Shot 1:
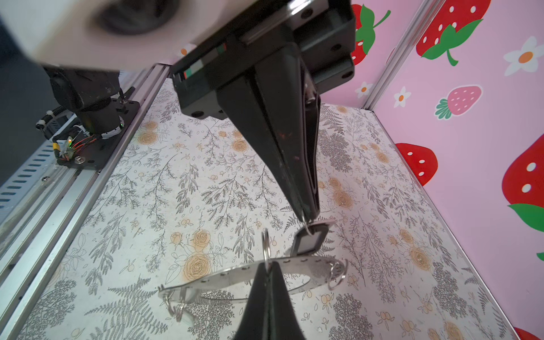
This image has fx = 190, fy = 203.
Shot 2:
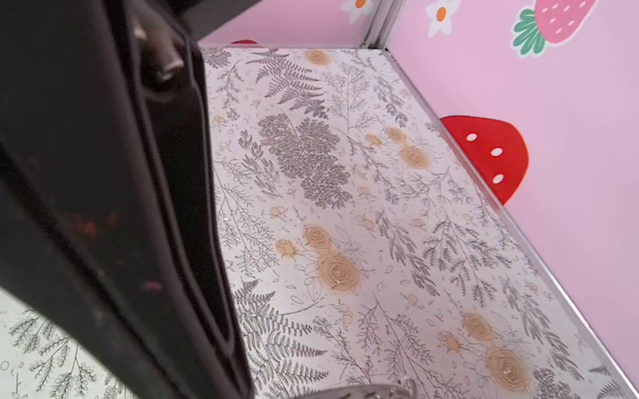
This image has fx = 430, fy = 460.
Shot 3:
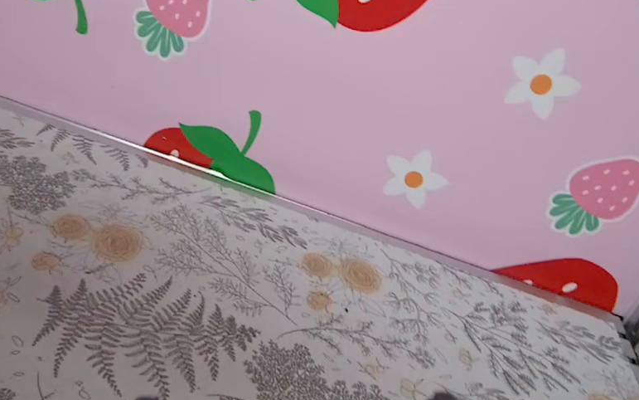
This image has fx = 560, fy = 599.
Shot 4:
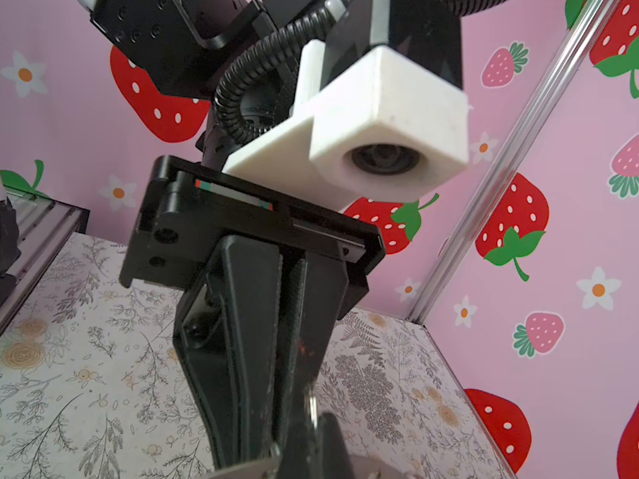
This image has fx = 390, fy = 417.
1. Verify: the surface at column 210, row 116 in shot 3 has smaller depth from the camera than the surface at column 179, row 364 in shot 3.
no
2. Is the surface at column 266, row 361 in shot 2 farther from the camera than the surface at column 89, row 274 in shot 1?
yes
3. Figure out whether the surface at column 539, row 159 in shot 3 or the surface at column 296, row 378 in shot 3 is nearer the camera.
the surface at column 296, row 378 in shot 3
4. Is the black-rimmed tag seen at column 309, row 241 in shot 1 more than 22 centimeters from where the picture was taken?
no
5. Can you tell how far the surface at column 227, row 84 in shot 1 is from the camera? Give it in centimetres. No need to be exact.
about 10 centimeters
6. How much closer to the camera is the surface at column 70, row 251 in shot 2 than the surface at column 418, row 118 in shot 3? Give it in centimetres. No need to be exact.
48 centimeters
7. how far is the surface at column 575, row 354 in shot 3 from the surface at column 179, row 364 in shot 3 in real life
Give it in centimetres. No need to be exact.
about 35 centimeters
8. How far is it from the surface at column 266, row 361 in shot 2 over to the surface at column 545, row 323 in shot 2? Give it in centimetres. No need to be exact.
about 30 centimeters
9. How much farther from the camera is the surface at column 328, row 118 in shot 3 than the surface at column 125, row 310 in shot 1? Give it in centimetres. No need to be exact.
31 centimeters
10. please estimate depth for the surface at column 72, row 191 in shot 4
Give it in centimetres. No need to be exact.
about 68 centimeters
